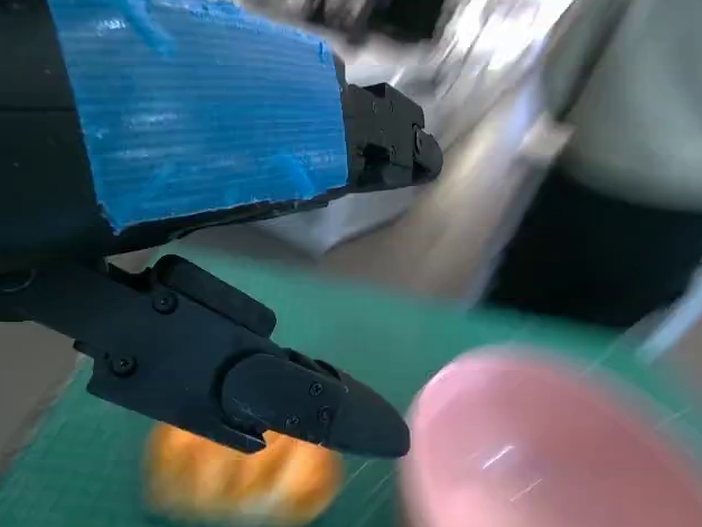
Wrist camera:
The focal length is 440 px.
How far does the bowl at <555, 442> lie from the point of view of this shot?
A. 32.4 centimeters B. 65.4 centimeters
A.
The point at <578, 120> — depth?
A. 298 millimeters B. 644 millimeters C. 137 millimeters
B.
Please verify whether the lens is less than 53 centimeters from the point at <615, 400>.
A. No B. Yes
B.
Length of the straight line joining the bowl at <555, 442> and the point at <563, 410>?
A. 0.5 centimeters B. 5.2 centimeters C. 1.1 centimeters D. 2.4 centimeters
D.
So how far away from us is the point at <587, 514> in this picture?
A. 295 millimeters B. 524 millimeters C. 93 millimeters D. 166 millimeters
A.
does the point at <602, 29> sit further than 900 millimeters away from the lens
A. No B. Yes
A.
